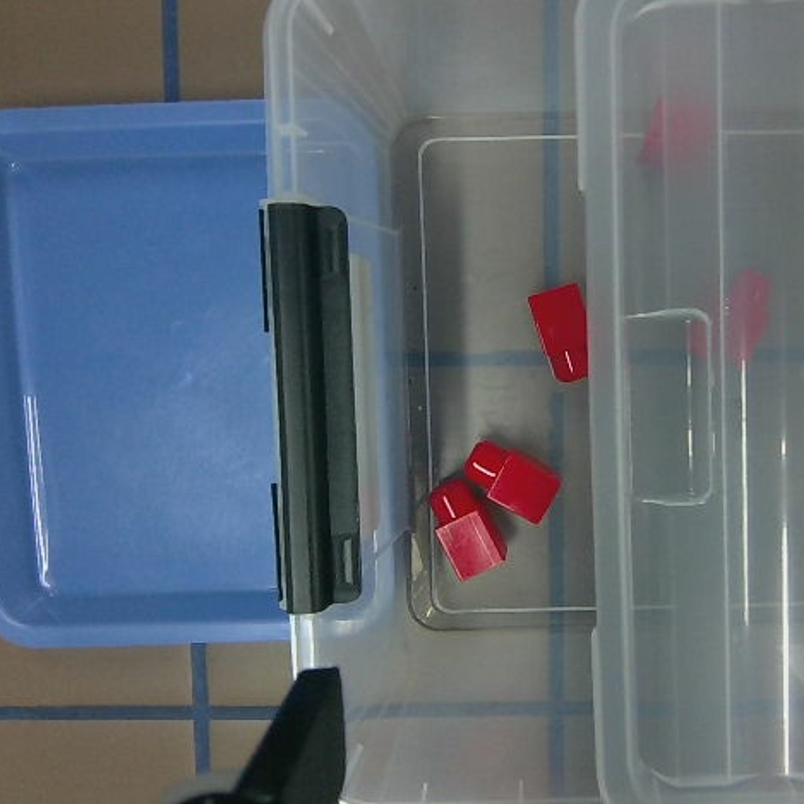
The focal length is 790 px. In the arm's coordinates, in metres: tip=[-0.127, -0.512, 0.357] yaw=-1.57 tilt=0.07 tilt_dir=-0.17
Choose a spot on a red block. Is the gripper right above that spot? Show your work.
Red block: at (520, 486)
Spot straight below the gripper: (537, 465)
Error right in the picture: about -0.011 m
Error up in the picture: about -0.012 m
Picture right, in the arm's axes = (cos(yaw), sin(yaw)) = (cos(-1.57), sin(-1.57)) = (0.001, -1.000)
Picture up, in the arm's axes = (-sin(yaw), cos(yaw)) = (1.000, 0.001)
Move = error right * picture right + error up * picture up = -0.011 * (0.001, -1.000) + (-0.012) * (1.000, 0.001) = (-0.012, 0.011) m
Goal = tip + move = (-0.127, -0.512) + (-0.012, 0.011) = (-0.139, -0.501) m
Length of the move = sqrt((-0.012)^2 + 0.011^2) = 0.016 m
Lined up (within 0.02 m)? 0.016 < 0.02, so yes
